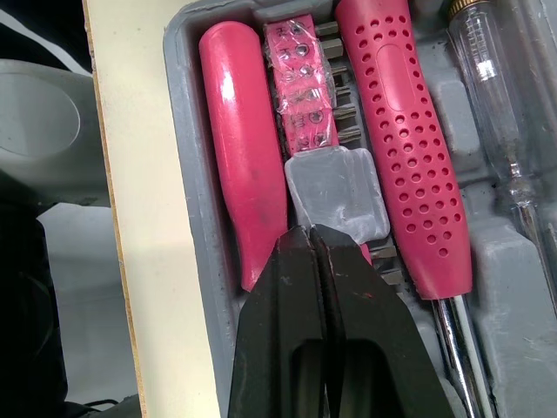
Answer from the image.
**Question:** How far from the pink bit holder at pixel (305, 88) is the smooth pink handle at pixel (244, 173)? In inches, please.
**Answer:** 1.3 in

**Question:** What's the range from the camera to the smooth pink handle at pixel (244, 173)? In inches, please.
**Answer:** 3.8 in

**Question:** Find the depth of the pink bit holder at pixel (305, 88). In inches, please.
**Answer:** 4.0 in

**Question:** Please verify whether the lens is less than 2 in from the point at (338, 108). True or false?
**Answer:** False

**Question:** Compute the depth of the point at (465, 260) in camera coordinates. In inches, please.
**Answer:** 3.6 in

